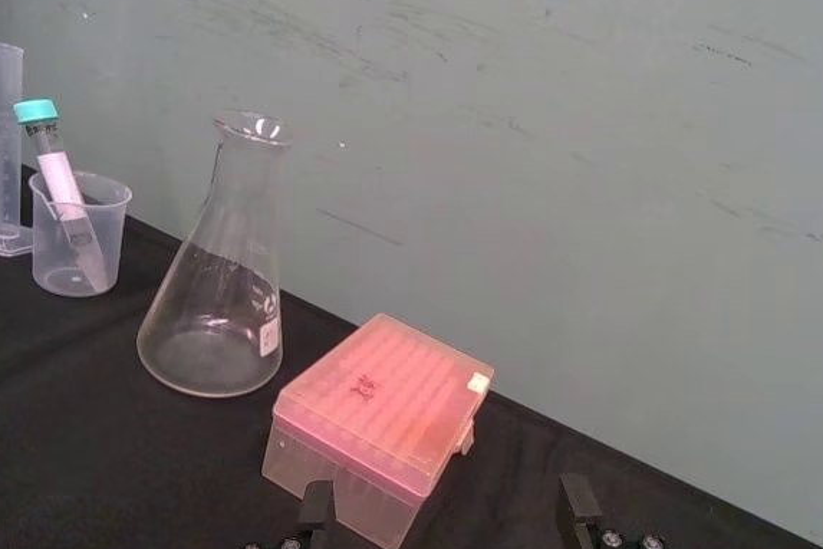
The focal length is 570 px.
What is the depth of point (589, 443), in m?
0.405
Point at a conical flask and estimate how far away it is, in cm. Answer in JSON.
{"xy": [208, 339], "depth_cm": 30.9}
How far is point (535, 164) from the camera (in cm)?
60.0
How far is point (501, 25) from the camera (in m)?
0.567
